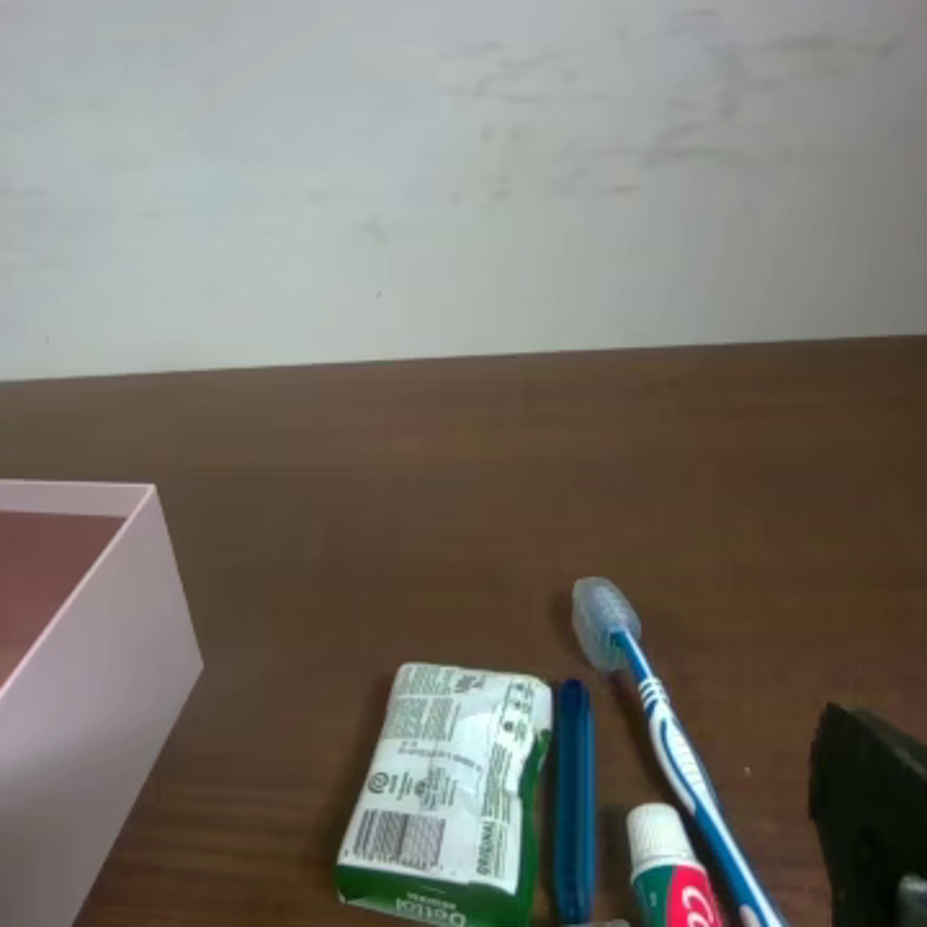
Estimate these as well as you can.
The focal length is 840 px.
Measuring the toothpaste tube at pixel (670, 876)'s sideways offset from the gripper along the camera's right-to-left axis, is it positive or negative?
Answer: negative
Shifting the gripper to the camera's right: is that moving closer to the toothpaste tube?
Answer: yes
